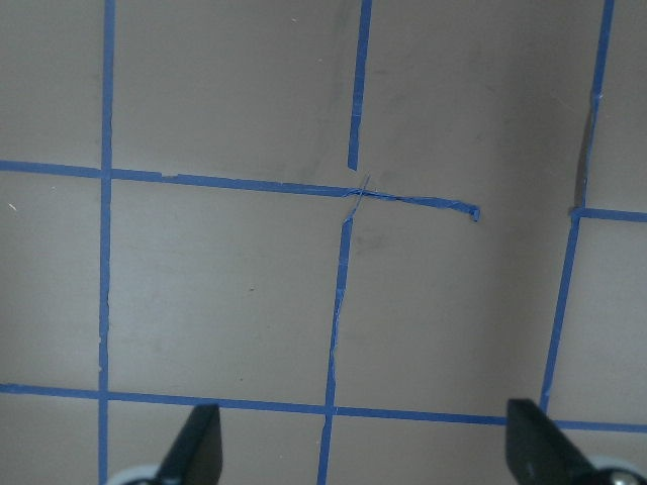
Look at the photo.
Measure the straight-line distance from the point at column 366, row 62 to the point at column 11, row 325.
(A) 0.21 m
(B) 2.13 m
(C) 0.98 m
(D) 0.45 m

D

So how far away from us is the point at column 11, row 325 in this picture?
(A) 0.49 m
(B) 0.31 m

A

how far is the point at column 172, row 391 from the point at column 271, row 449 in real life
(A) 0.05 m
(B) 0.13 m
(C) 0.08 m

B

